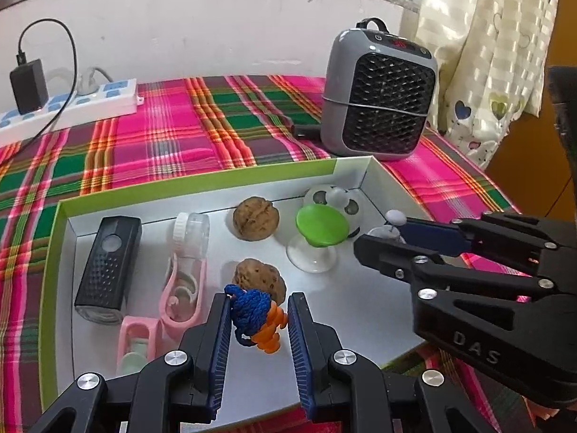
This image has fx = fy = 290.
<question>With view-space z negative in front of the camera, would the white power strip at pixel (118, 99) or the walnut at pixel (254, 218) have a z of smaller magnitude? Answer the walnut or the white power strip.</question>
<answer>the walnut</answer>
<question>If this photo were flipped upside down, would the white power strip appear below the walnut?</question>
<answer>yes</answer>
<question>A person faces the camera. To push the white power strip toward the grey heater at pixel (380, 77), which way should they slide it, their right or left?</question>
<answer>left</answer>
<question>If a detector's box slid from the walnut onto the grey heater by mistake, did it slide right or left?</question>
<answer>right</answer>
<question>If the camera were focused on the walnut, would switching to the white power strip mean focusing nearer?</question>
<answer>no</answer>
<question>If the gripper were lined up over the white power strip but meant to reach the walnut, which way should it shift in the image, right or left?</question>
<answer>right</answer>
